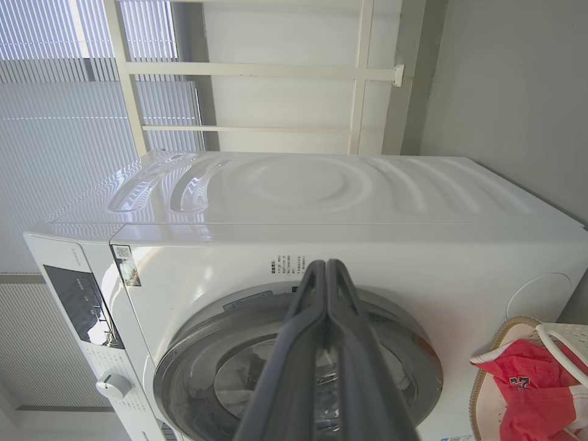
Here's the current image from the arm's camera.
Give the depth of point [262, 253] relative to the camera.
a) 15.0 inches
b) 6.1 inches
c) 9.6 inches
a)

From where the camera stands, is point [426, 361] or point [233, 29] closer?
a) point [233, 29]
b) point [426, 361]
b)

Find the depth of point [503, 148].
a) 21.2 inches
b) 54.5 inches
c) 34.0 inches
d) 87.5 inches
a)

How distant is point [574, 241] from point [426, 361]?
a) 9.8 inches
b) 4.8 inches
a)

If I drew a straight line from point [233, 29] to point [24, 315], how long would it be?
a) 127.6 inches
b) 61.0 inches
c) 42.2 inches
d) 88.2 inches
b)

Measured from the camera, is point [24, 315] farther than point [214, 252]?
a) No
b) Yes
b)

